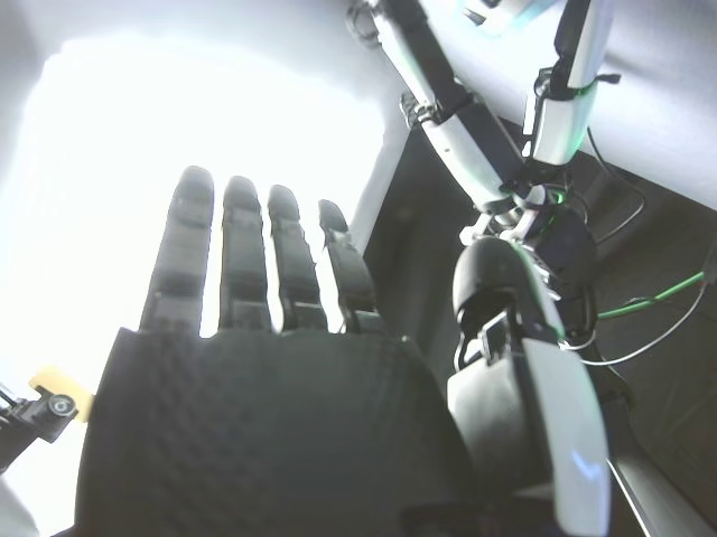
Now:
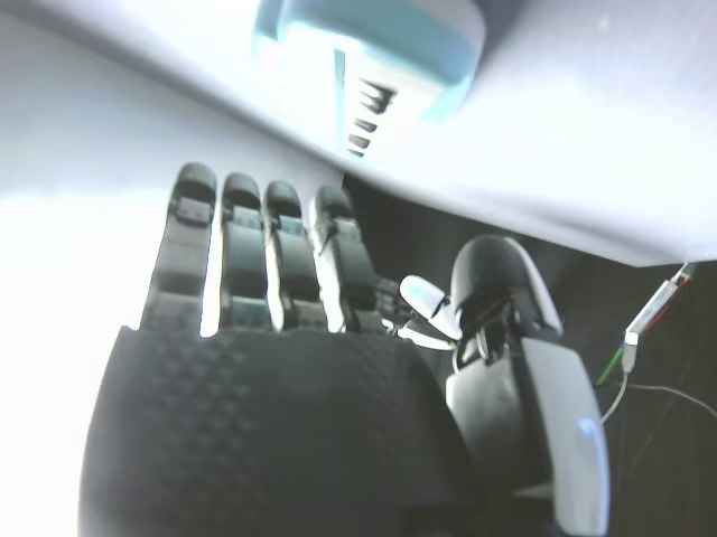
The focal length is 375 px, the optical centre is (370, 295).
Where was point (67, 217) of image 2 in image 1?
[170, 67]
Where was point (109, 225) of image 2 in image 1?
[206, 83]
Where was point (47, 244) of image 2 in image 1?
[149, 92]
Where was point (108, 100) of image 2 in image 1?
out of view
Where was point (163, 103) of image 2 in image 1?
out of view
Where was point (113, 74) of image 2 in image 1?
out of view
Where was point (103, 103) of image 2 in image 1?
out of view
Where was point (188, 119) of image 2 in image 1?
out of view
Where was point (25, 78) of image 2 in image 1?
out of view
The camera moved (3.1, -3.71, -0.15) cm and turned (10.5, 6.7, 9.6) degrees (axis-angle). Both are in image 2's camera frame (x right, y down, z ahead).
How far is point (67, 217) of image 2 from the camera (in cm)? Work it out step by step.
Same point in image 1: (170, 67)
Lens distortion: too large to triangulate
Estimated depth ≈ 32.5 cm
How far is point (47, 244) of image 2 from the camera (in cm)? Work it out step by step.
Same point in image 1: (149, 92)
Lens distortion: too large to triangulate
Estimated depth ≈ 31.7 cm
